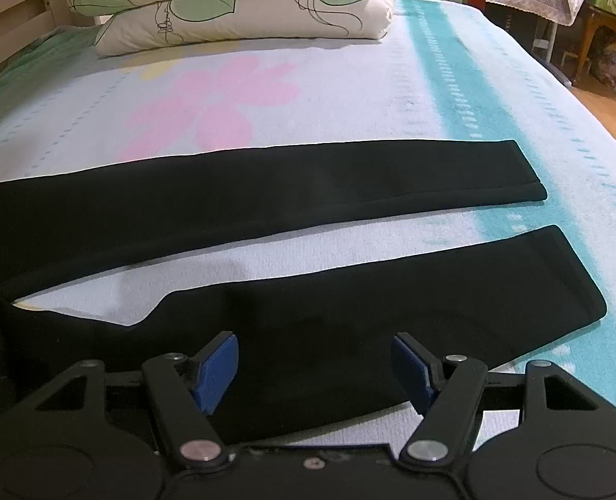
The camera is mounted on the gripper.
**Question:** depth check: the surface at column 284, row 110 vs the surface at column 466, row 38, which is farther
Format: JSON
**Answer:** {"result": "surface at column 466, row 38"}

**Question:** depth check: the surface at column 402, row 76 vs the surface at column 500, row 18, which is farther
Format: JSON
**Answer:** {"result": "surface at column 500, row 18"}

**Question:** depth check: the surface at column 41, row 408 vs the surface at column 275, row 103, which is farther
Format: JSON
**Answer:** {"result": "surface at column 275, row 103"}

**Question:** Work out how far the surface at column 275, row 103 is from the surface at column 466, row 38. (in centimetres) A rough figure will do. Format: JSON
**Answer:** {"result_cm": 48}

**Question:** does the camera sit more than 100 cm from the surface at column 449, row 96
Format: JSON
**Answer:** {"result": false}

